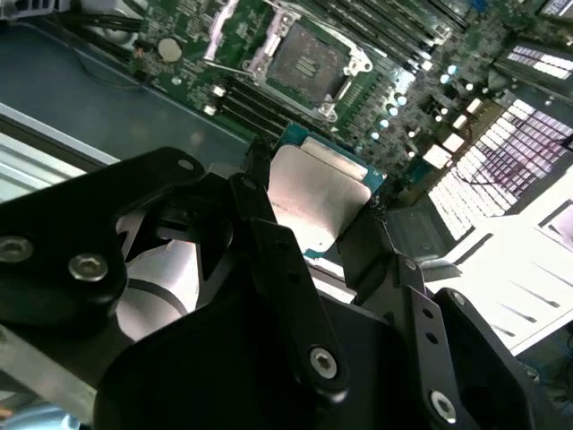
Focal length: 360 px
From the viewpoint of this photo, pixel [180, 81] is 334 mm away.
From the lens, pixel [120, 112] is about 316 mm away.
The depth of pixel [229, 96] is 336 mm.
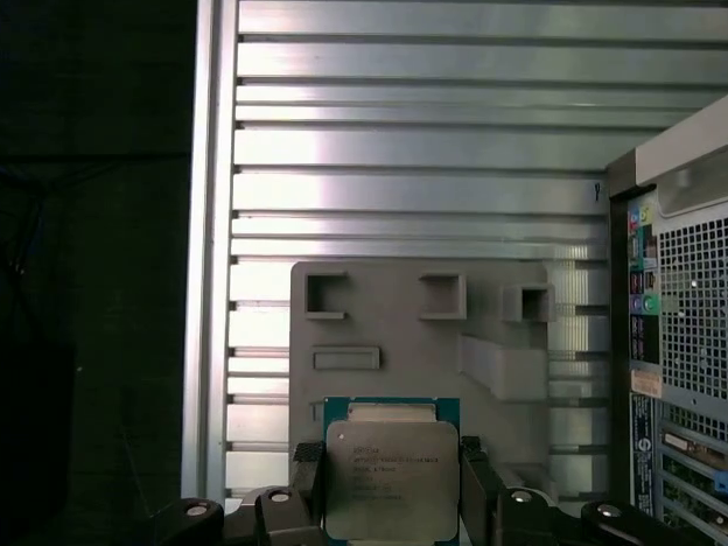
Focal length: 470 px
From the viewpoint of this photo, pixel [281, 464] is 390 mm away.
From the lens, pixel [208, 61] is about 413 mm away.
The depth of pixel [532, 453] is 386 mm.
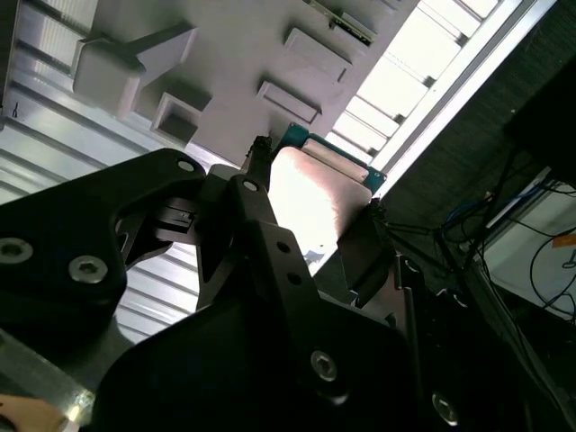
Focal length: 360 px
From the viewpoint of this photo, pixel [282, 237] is 90 mm away.
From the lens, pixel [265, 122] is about 333 mm away.
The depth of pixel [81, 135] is 352 mm.
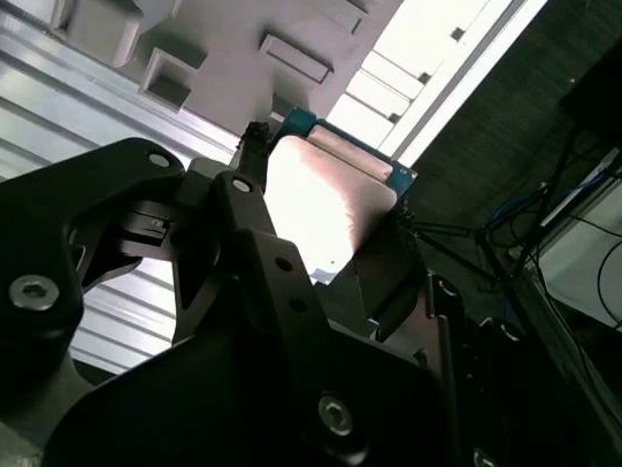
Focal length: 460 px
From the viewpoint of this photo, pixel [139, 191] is 96 mm away.
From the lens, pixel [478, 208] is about 1430 mm away.
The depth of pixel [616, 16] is 1115 mm.
